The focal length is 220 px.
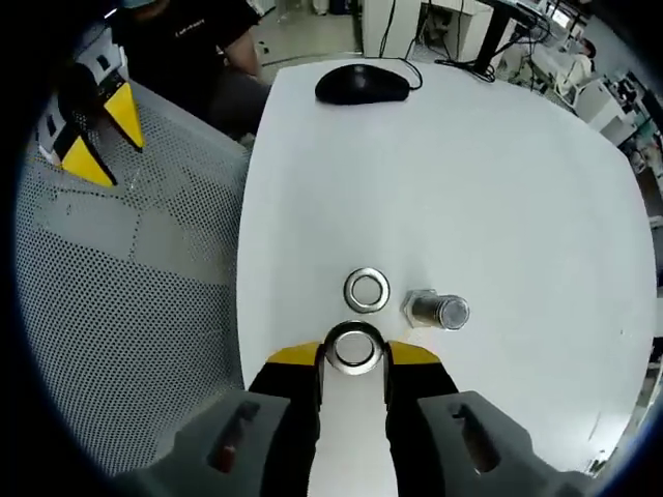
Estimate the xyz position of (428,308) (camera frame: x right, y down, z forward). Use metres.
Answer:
(0.050, 0.034, 0.116)

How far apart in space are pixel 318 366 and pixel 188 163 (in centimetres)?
19.7

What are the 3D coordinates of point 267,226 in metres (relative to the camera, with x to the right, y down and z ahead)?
(-0.067, -0.020, 0.189)

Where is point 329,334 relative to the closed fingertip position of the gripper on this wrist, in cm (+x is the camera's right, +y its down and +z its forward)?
(-1.9, -0.2, 0.0)

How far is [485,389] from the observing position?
0.457ft

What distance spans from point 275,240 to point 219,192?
8.2cm

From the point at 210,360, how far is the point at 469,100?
17.38 inches

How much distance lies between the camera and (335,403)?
0.151m

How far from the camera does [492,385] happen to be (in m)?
0.139

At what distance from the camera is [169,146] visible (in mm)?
130

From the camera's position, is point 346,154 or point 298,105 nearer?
point 346,154

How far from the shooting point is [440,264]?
6.67 inches

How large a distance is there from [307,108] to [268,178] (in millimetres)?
105

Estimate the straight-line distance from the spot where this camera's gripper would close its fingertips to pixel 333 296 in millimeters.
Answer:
50

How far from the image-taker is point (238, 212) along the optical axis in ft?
0.709

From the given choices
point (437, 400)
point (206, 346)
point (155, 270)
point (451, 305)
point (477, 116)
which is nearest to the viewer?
point (437, 400)

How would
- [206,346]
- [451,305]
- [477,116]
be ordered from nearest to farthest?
[451,305]
[206,346]
[477,116]

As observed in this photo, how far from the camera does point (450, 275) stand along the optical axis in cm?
16.7

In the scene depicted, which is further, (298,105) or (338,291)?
(298,105)

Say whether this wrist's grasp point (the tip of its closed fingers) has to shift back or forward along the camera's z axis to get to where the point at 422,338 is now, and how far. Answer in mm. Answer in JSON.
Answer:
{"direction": "forward", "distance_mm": 30}

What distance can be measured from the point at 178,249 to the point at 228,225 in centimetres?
6.3

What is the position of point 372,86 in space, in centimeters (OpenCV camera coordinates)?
(3.4, -18.5, 19.7)

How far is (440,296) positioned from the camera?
0.373 feet

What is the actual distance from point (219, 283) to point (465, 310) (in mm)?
210

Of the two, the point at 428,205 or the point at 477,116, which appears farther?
the point at 477,116

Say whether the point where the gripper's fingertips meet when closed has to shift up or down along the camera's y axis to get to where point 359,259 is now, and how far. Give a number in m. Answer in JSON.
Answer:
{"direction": "up", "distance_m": 0.047}

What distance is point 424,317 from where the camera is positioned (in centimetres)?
12.2
